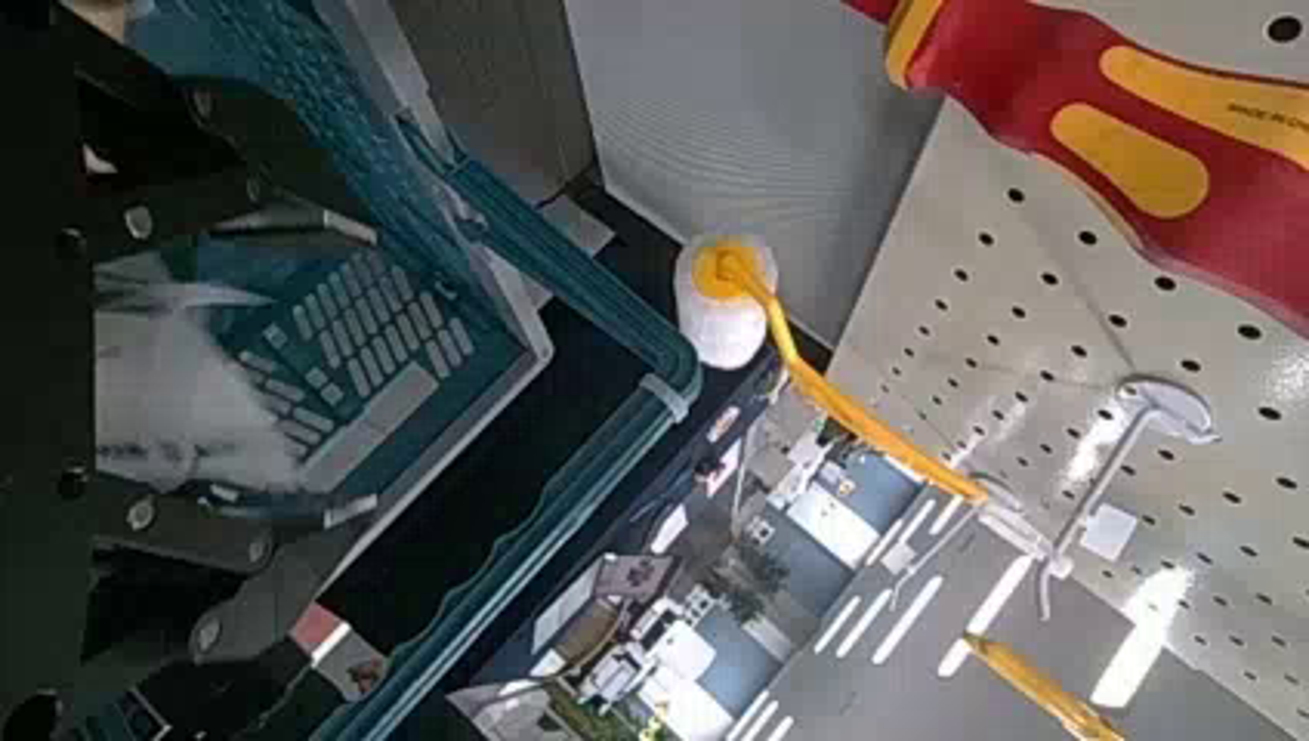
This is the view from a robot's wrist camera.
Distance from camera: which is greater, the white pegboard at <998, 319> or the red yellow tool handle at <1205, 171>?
The white pegboard.
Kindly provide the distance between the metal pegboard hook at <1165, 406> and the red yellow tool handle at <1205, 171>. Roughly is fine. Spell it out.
Twenty-one centimetres.
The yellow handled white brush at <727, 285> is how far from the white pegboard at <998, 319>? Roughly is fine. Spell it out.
Thirteen centimetres.
